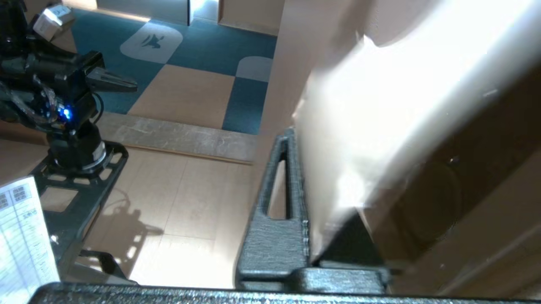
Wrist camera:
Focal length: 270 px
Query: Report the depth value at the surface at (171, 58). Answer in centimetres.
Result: 208.0 cm
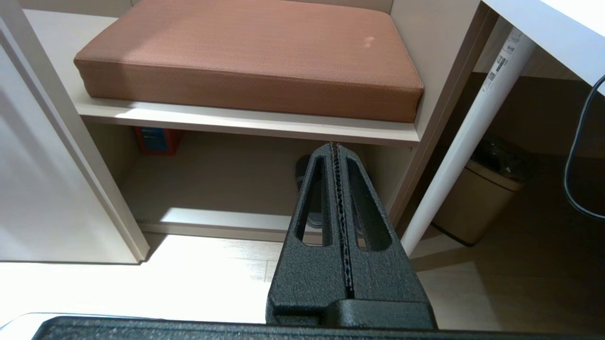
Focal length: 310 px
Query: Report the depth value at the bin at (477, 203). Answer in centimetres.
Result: 84.1 cm
